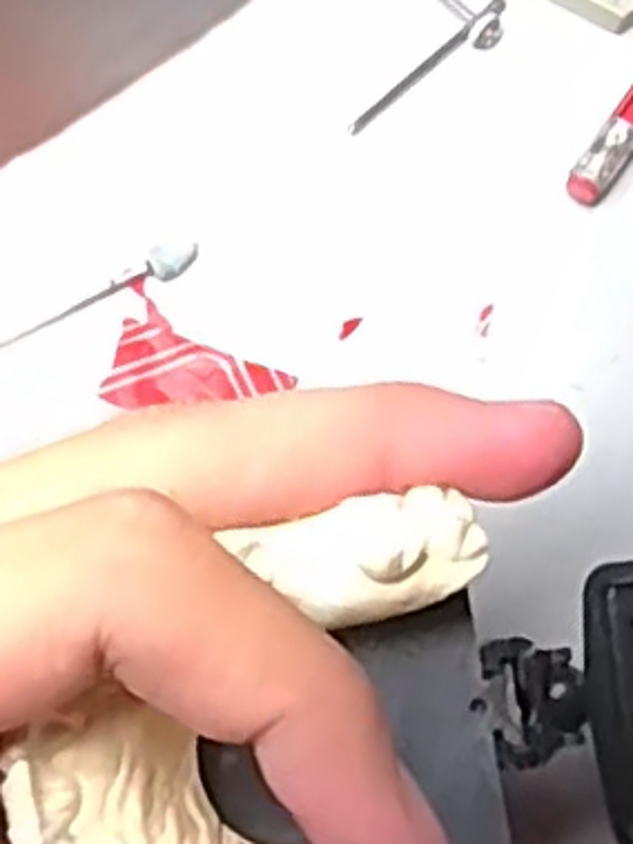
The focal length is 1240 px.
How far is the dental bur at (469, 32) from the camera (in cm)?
25.4
